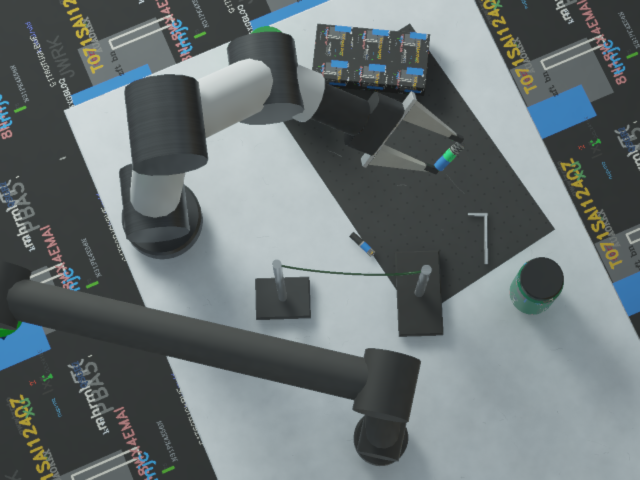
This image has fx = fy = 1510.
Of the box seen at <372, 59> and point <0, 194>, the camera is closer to the box seen at <372, 59>.
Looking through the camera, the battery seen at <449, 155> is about 2.08 meters away.
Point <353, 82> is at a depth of 2.24 meters.
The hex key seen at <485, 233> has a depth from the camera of 2.22 meters.
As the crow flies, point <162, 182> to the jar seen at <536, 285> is 0.55 meters.
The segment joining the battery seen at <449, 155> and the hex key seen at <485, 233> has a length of 0.19 meters.
